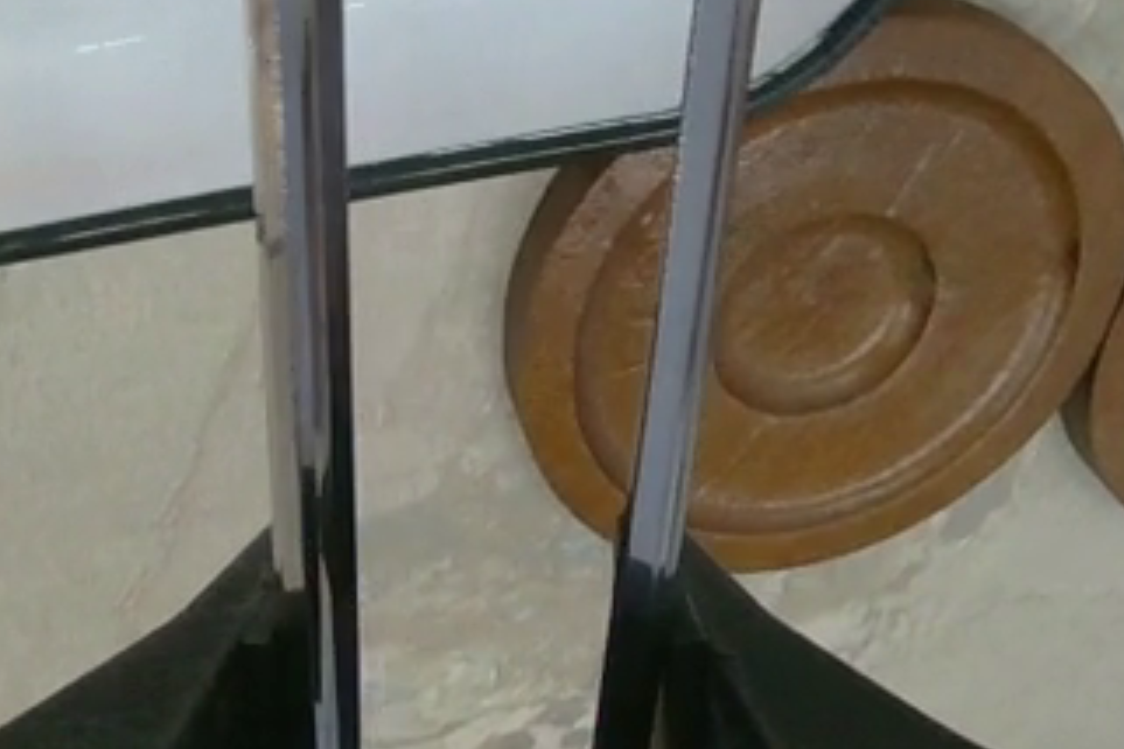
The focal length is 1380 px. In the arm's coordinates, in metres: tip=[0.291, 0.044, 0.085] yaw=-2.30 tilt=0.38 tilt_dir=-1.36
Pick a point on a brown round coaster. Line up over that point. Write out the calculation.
Brown round coaster: at (933, 204)
Where the gripper would land: (365, 223)
Error right in the picture ≈ 0.092 m
Error up in the picture ≈ -0.004 m
Picture right, in the arm's axes = (cos(yaw), sin(yaw)) = (cos(-2.30), sin(-2.30)) = (-0.666, -0.746)
Picture up, in the arm's axes = (-sin(yaw), cos(yaw)) = (0.746, -0.666)
Move = error right × picture right + error up × picture up = 0.092 × (-0.666, -0.746) + (-0.004) × (0.746, -0.666) = (-0.064, -0.066) m
Goal = tip + move = (0.291, 0.044) + (-0.064, -0.066) = (0.227, -0.022) m
Length of the move = √((-0.064)² + (-0.066)²) = 0.092 m
Already lined up (within 0.02 m)? 0.092 ≥ 0.02, so no
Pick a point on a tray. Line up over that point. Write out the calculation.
Tray: at (29, 40)
Where the gripper would land: (365, 223)
Error right in the picture ≈ -0.043 m
Error up in the picture ≈ 0.035 m
Picture right, in the arm's axes = (cos(yaw), sin(yaw)) = (cos(-2.30), sin(-2.30)) = (-0.666, -0.746)
Picture up, in the arm's axes = (-sin(yaw), cos(yaw)) = (0.746, -0.666)
Move = error right × picture right + error up × picture up = -0.043 × (-0.666, -0.746) + 0.035 × (0.746, -0.666) = (0.055, 0.009) m
Goal = tip + move = (0.291, 0.044) + (0.055, 0.009) = (0.346, 0.053) m
Length of the move = √(0.055² + 0.009²) = 0.056 m
Already lined up (within 0.02 m)? 0.056 ≥ 0.02, so no
